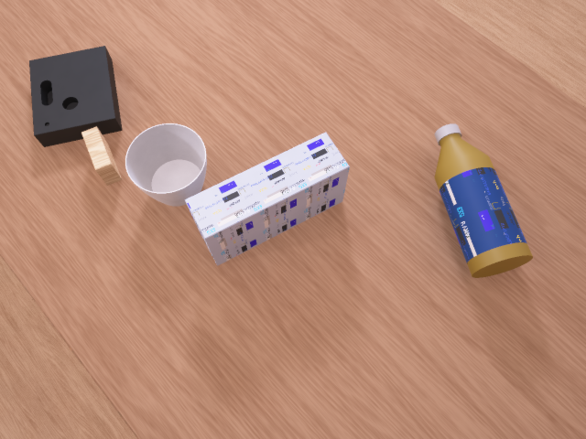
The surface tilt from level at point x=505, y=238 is 0°.
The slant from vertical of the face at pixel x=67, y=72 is 90°.
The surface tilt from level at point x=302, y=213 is 90°.
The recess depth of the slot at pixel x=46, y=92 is 0.8 inches.
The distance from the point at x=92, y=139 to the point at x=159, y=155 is 3.2 inches.
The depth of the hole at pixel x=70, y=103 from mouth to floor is 0.5 inches.
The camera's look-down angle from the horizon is 67°.
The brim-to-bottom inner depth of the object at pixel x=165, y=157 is 2.4 inches.
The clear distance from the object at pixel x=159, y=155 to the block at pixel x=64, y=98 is 2.9 inches.
